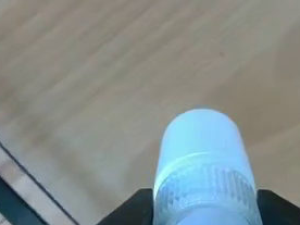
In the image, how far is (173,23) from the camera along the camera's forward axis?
0.157m

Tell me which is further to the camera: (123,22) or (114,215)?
(123,22)

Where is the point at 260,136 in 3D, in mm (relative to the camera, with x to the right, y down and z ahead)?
(51, 11, 160)

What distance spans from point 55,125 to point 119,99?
3.2 cm

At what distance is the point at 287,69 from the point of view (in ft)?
0.509

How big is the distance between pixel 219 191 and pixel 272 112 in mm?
79

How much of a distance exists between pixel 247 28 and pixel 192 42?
0.025 metres

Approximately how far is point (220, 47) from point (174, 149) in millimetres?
60

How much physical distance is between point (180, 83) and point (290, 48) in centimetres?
5.1

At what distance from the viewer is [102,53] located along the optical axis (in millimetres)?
161

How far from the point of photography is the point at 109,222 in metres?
0.079

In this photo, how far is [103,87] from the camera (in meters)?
0.163

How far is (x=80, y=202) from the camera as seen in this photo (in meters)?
0.171

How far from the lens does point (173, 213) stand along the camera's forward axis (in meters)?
0.091

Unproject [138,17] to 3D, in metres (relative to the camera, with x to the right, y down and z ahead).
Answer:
(-0.005, -0.040, 0.158)

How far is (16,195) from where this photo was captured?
0.138m

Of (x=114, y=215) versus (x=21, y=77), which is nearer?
(x=114, y=215)

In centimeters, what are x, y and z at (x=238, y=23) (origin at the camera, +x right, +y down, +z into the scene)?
(3.9, -3.8, 15.4)

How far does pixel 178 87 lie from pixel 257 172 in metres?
0.055

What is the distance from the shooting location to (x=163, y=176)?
0.106m

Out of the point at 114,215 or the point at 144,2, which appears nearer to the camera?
the point at 114,215
